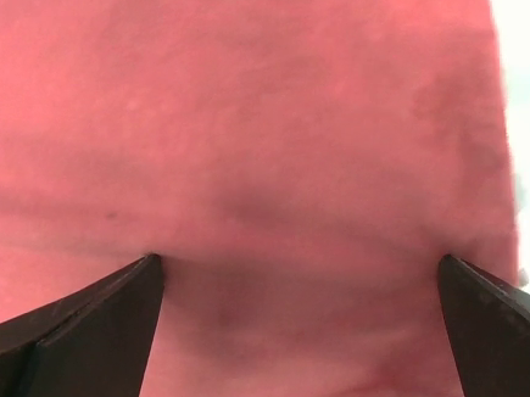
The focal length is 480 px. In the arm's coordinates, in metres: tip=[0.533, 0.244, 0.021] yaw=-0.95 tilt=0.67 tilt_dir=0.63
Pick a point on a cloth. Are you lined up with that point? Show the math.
Cloth: at (252, 96)
Spot straight below the gripper: (300, 266)
Error right in the image ≈ -0.014 m
Error up in the image ≈ 0.052 m
Image right, in the arm's axes = (cos(yaw), sin(yaw)) = (cos(-0.95), sin(-0.95)) = (0.582, -0.813)
Image up, in the arm's axes = (-sin(yaw), cos(yaw)) = (0.813, 0.582)
Move = error right × image right + error up × image up = -0.014 × (0.582, -0.813) + 0.052 × (0.813, 0.582) = (0.034, 0.042) m
New position = tip + move = (0.533, 0.244) + (0.034, 0.042) = (0.567, 0.286) m
Length of the move = √(0.034² + 0.042²) = 0.054 m
Lined up (within 0.02 m)? 0.054 ≥ 0.02, so no
